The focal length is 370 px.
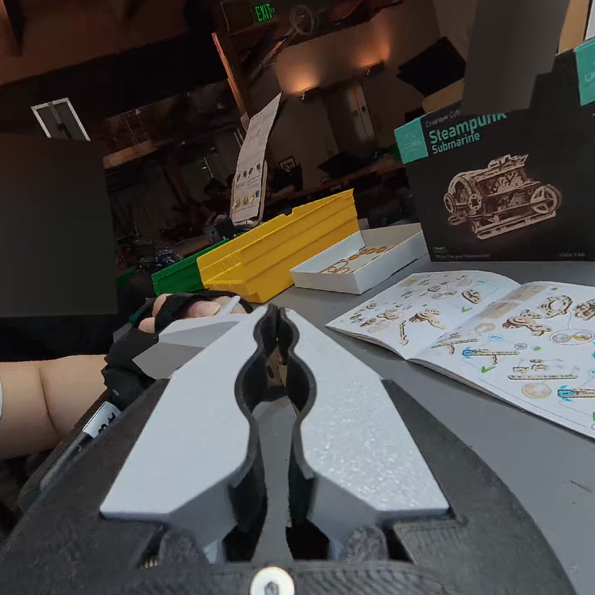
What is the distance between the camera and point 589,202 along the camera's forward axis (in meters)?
0.340

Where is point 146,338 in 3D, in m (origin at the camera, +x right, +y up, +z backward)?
(-0.085, -0.025, -0.197)

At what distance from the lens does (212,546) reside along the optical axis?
0.199 m

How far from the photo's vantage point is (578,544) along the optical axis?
0.147 metres

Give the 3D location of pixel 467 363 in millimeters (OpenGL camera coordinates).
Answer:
(124, -52, -273)

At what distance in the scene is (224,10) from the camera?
5008mm

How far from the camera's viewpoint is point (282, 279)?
67.0 centimetres

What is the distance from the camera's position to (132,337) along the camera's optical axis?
0.206 metres

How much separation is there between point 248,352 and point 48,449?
421 millimetres

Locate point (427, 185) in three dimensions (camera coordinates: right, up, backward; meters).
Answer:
(0.153, 0.128, -0.465)

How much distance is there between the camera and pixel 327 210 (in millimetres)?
714

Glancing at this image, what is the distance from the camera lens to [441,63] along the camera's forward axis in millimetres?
2023

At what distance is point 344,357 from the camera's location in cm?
10.2
